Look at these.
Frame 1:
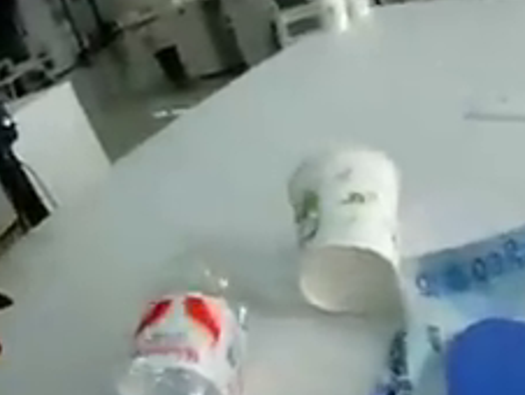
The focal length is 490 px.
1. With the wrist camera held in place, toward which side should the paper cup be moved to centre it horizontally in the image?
Left.
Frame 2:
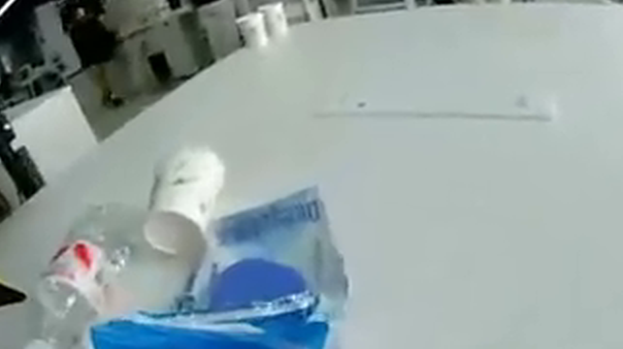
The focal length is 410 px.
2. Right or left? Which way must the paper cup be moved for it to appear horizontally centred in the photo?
Right.
